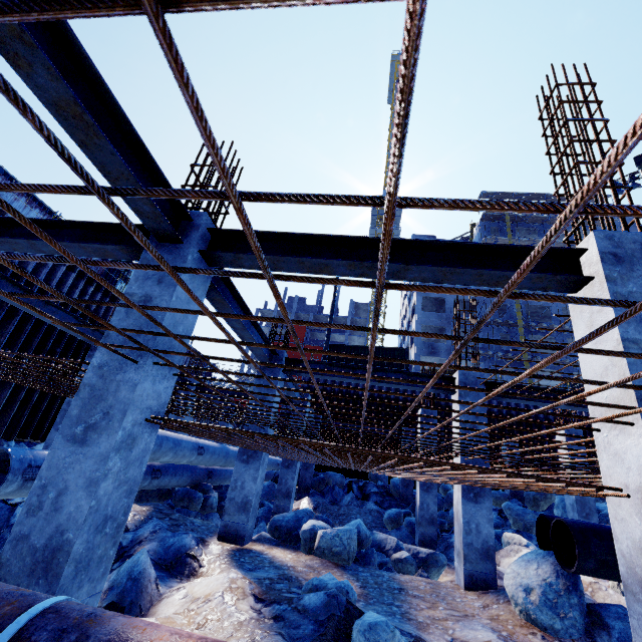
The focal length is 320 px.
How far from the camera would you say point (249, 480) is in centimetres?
725

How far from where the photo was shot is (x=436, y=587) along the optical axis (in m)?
6.00

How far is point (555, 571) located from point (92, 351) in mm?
11235

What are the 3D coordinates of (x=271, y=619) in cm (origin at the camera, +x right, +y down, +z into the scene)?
(-60, 359, 386)

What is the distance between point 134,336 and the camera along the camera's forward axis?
11.1 ft

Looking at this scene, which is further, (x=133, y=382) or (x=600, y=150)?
(x=600, y=150)

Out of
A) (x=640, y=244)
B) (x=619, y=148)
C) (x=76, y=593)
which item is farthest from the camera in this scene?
(x=640, y=244)

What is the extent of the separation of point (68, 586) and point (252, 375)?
216 cm

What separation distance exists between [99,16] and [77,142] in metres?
2.84

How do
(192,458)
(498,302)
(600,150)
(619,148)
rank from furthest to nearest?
(192,458) > (600,150) > (498,302) > (619,148)

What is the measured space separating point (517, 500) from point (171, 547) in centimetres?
1523

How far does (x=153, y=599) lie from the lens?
15.0ft

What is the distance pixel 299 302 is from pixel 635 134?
3099 inches

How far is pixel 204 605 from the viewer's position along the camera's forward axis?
4.14 meters

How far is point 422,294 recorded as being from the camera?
1598 inches

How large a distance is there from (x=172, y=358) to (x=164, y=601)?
3.65 meters

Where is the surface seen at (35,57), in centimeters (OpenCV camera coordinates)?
(-191, -177, 215)

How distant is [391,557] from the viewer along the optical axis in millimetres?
8156

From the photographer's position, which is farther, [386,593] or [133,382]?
[386,593]

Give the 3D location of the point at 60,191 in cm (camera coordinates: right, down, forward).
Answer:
(-89, -44, 109)

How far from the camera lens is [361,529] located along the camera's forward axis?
7789mm

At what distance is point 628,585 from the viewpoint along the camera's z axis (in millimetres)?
2561

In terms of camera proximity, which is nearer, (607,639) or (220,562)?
(607,639)
